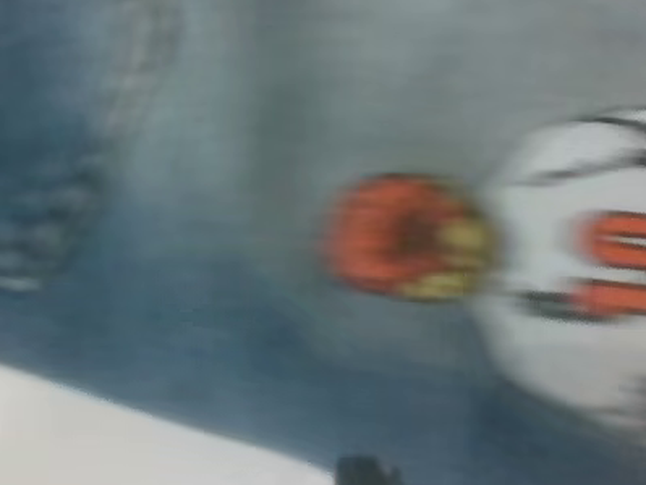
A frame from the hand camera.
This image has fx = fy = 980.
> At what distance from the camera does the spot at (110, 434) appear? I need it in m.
around 0.256 m
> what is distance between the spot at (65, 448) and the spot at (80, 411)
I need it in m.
around 0.013 m
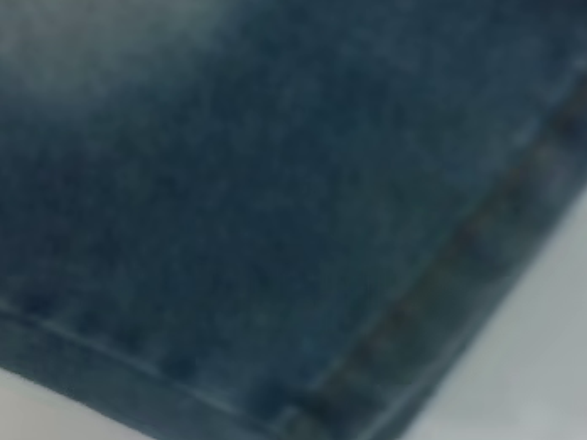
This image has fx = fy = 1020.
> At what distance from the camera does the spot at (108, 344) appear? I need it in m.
around 0.234 m
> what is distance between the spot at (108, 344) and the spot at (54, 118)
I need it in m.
around 0.052 m
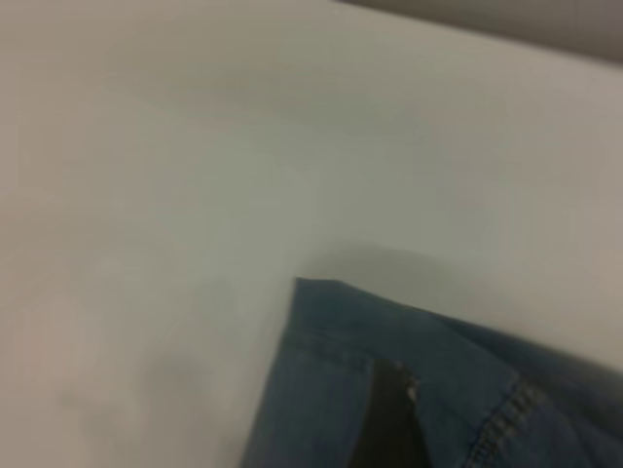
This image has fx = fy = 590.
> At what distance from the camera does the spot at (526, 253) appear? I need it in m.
around 0.337 m
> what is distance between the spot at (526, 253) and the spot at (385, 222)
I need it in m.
around 0.080 m
